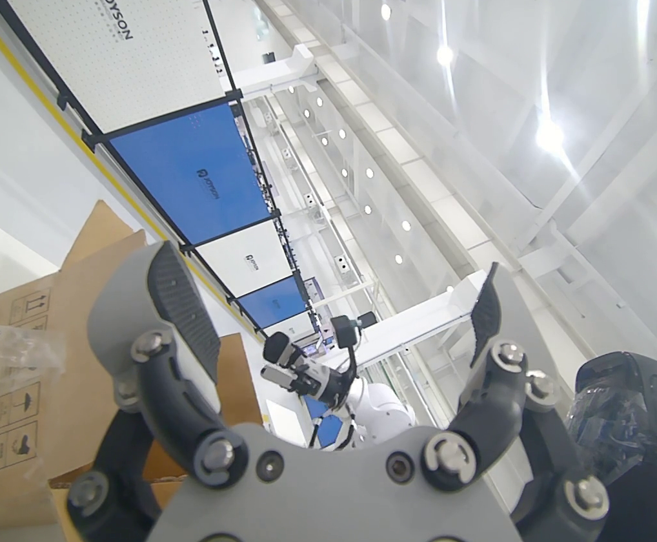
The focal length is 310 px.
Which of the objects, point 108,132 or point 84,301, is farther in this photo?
point 108,132

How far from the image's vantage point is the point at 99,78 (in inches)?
73.22

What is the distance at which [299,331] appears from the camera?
6.109 m

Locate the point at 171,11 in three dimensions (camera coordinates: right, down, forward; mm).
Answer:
(-971, -1592, 1730)

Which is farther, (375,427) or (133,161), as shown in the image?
(133,161)

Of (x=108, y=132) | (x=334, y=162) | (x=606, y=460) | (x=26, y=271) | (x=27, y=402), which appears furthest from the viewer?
(x=334, y=162)

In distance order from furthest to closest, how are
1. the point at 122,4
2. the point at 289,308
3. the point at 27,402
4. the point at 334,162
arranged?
1. the point at 334,162
2. the point at 289,308
3. the point at 122,4
4. the point at 27,402

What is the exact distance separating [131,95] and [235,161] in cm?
92.5

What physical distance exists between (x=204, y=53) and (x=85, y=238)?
2.223 m

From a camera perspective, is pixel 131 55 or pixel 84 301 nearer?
pixel 84 301

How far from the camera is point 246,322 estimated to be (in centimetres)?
517.8

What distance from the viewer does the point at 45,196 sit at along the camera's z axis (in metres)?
1.551

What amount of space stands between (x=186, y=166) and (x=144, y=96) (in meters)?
0.639

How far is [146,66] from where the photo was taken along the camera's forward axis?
1912mm

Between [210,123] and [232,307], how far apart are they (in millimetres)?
2938

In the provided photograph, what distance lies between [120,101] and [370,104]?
605.3 cm

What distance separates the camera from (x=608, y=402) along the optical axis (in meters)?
0.403

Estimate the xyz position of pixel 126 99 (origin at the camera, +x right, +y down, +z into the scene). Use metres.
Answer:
(-1.407, -1.184, 2.019)

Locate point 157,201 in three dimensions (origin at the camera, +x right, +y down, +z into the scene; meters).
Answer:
(-1.554, -0.630, 2.748)

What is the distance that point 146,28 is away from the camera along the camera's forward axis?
175.0 cm

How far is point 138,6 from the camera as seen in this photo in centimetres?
165.0

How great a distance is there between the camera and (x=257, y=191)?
10.345 ft

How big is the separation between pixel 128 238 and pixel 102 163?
2477mm
